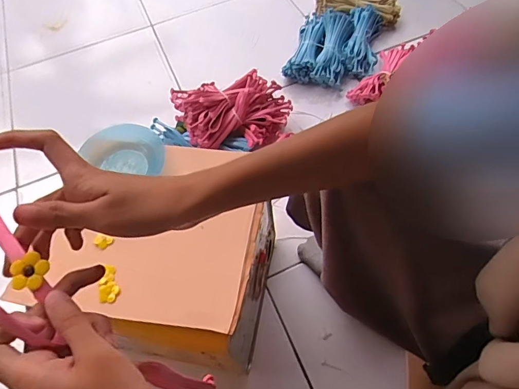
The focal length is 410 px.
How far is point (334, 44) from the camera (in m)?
0.99
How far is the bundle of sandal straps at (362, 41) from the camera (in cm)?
102.4
